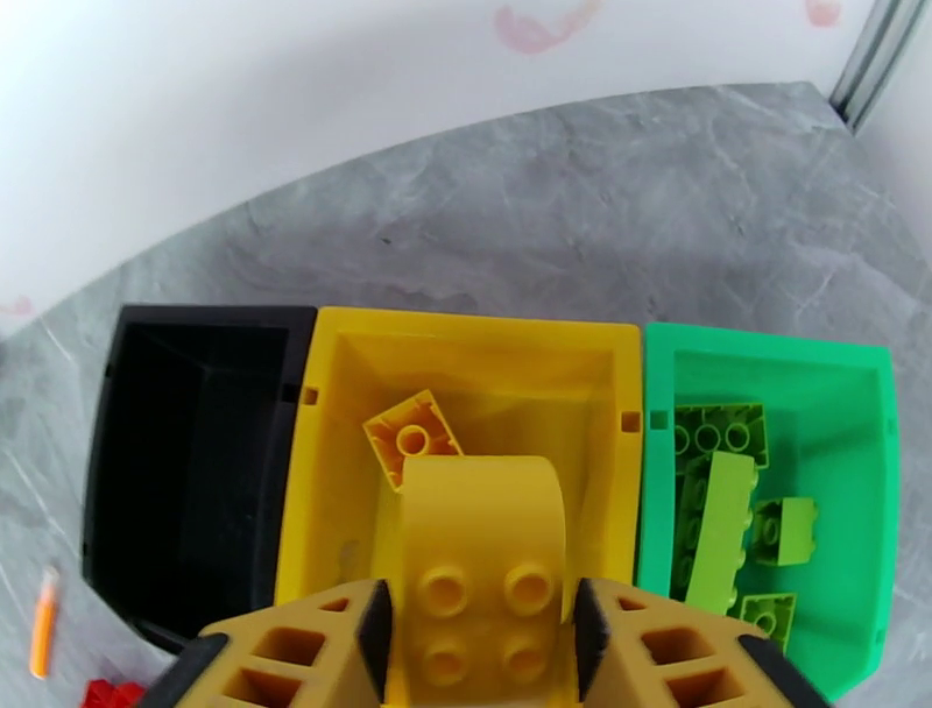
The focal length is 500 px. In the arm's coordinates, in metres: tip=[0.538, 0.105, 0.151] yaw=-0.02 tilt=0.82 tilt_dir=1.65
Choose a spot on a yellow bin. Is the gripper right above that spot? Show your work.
Yellow bin: pixel (519, 387)
Spot straight below the gripper: (488, 601)
Gap right in the picture ≈ 0.004 m
Gap up in the picture ≈ 0.078 m
Picture right, in the arm's axes = (cos(yaw), sin(yaw)) = (cos(-0.02), sin(-0.02)) = (1.000, -0.020)
Picture up, in the arm's axes = (-sin(yaw), cos(yaw)) = (0.020, 1.000)
Move = gap right × picture right + gap up × picture up = 0.004 × (1.000, -0.020) + 0.078 × (0.020, 1.000) = (0.006, 0.078) m
Goal = tip + move = (0.538, 0.105) + (0.006, 0.078) = (0.544, 0.183) m
Length of the move = √(0.006² + 0.078²) = 0.078 m
Lined up (within 0.02 m)? 0.078 ≥ 0.02, so no
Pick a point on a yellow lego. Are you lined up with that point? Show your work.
Yellow lego: pixel (412, 429)
Spot straight below the gripper: (488, 601)
Gap right in the picture ≈ -0.038 m
Gap up in the picture ≈ 0.055 m
Picture right, in the arm's axes = (cos(yaw), sin(yaw)) = (cos(-0.02), sin(-0.02)) = (1.000, -0.020)
Picture up, in the arm's axes = (-sin(yaw), cos(yaw)) = (0.020, 1.000)
Move = gap right × picture right + gap up × picture up = -0.038 × (1.000, -0.020) + 0.055 × (0.020, 1.000) = (-0.037, 0.056) m
Goal = tip + move = (0.538, 0.105) + (-0.037, 0.056) = (0.501, 0.161) m
Length of the move = √((-0.037)² + 0.056²) = 0.067 m
Lined up (within 0.02 m)? 0.067 ≥ 0.02, so no
